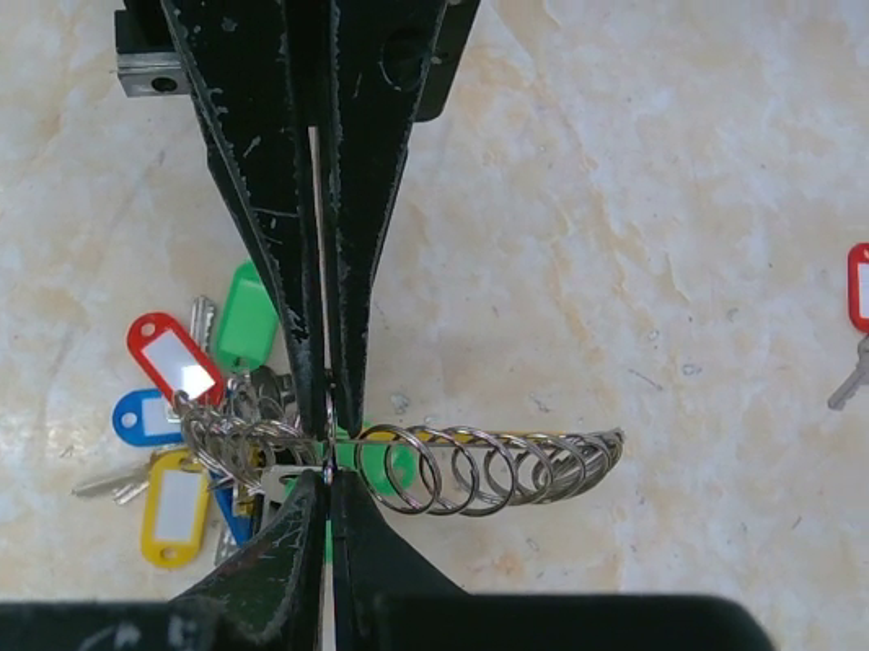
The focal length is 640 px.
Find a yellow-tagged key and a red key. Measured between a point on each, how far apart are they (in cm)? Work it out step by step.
Yellow-tagged key: pixel (178, 482), depth ≈ 24.7 cm
Red key: pixel (163, 349), depth ≈ 24.7 cm
Offset in the image plane ≈ 5.1 cm
Depth offset = 24.7 − 24.7 = 0.0 cm
Distance = √(offset in the image plane² + depth offset²) = √(5.1² + 0.0²) = 5.1 cm
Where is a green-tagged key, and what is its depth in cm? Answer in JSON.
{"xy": [247, 327], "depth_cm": 24.7}
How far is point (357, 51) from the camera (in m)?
0.099
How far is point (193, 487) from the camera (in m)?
0.248
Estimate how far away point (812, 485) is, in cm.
31.0
